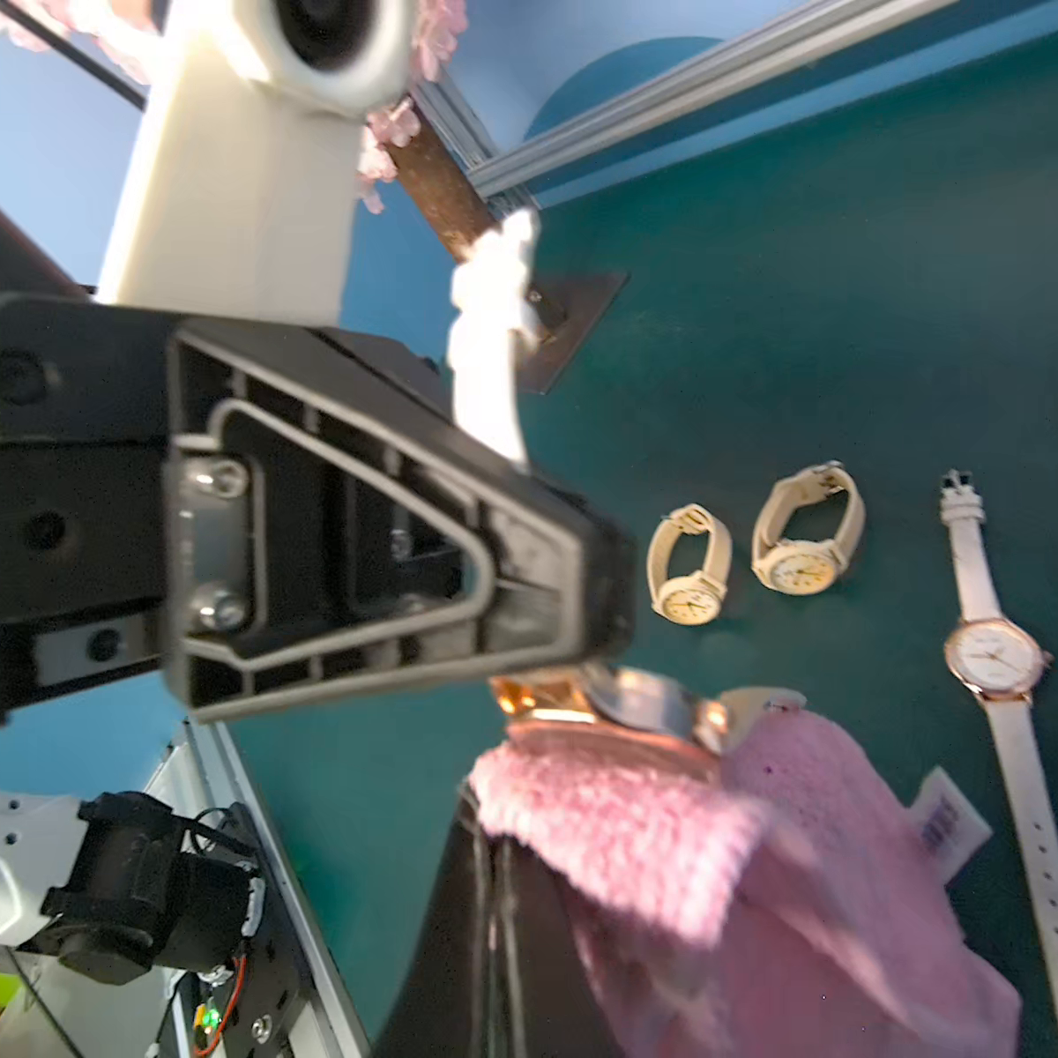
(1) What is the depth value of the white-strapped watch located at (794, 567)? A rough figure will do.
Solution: Maybe 30 centimetres.
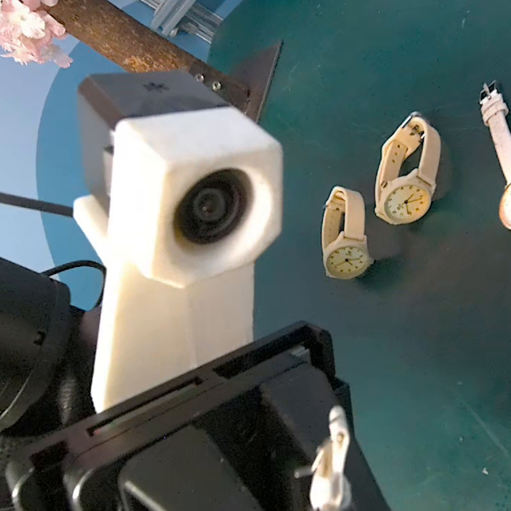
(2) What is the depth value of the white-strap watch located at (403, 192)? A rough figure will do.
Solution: Maybe 31 centimetres.
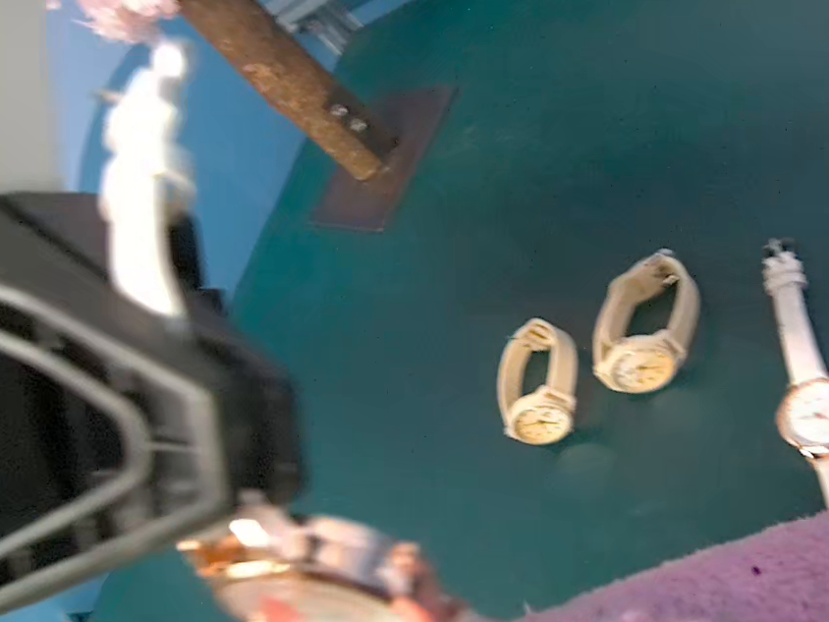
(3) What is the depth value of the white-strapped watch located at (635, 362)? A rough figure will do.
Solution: Maybe 32 centimetres.
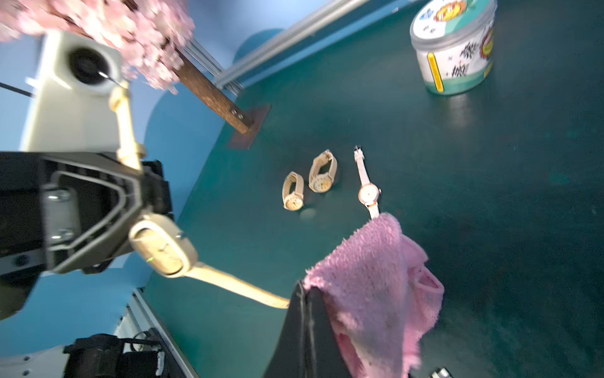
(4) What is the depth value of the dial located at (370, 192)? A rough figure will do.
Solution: Maybe 30 centimetres.
